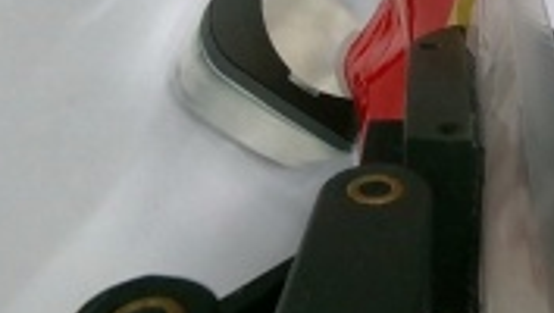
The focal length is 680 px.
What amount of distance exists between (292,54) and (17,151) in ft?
0.358

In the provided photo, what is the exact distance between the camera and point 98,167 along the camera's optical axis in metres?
0.271

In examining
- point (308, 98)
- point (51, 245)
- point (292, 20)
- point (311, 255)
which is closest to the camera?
point (311, 255)

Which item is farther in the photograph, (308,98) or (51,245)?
(51,245)

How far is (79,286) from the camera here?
0.872 ft

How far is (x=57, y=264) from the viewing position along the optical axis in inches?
10.42

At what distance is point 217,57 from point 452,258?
13.6 centimetres

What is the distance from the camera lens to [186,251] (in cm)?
27.6

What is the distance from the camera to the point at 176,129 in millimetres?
279

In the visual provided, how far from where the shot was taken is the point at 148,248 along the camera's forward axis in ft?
0.895

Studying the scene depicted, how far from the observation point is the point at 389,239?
0.069 meters

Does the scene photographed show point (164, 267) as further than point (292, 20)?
No

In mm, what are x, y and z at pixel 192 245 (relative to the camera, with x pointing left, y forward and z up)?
(30, 277, -33)

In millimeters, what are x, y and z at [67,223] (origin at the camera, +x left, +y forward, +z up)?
(71, 267, -23)

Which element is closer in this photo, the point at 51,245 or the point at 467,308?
the point at 467,308

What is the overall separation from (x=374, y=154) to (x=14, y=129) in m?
0.201

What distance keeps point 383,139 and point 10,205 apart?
7.80 inches

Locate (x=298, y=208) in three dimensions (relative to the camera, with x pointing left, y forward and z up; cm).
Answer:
(-1.0, 29.0, -2.1)

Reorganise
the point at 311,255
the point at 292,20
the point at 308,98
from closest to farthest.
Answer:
the point at 311,255
the point at 308,98
the point at 292,20

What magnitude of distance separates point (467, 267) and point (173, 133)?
0.205 m

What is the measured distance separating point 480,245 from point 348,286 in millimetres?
29

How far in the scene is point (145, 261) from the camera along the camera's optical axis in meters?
0.272

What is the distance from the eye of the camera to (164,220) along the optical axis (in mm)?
275
